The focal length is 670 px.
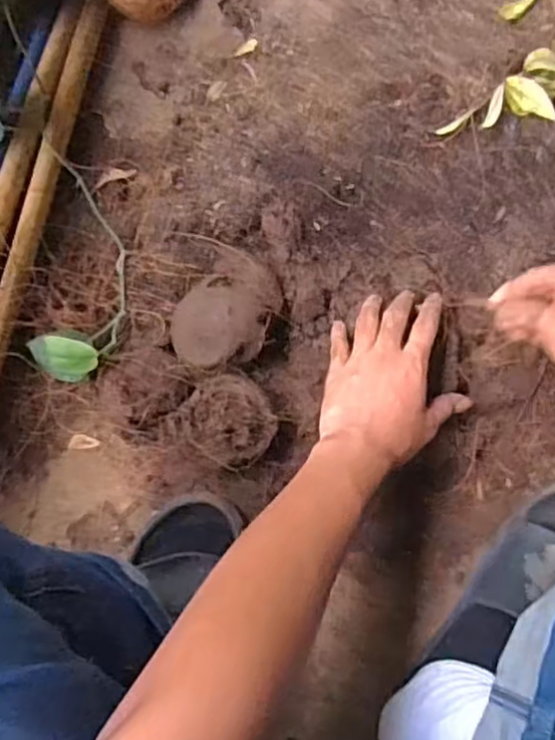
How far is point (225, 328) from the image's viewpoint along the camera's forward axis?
1.753 ft

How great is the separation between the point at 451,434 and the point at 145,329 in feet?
0.953

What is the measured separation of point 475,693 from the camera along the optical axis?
17.79 inches

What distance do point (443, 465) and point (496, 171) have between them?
0.250m

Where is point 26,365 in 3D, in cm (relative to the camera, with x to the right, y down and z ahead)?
(-23.4, -0.4, 63.9)

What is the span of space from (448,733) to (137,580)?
0.809ft

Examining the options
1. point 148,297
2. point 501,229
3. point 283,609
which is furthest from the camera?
point 148,297

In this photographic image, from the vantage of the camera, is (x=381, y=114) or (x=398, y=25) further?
(x=398, y=25)

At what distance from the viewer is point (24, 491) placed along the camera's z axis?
634mm

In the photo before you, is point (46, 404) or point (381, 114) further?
point (46, 404)

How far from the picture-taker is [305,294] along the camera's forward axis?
0.588 meters

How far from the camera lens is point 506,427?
0.570 meters

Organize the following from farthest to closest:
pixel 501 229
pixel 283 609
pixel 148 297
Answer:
1. pixel 148 297
2. pixel 501 229
3. pixel 283 609

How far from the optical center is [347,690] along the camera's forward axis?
1.889 ft

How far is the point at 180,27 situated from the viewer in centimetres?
68.5

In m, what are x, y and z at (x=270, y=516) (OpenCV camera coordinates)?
(-0.003, 0.080, 0.367)

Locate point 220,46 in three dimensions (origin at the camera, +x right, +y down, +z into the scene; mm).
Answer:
(-55, -320, 673)

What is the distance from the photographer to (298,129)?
0.581m

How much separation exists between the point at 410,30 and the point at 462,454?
39.3 centimetres

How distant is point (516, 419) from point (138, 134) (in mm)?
448

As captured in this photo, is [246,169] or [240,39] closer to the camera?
[246,169]

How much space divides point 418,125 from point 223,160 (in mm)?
172

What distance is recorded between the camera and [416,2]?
0.659 m
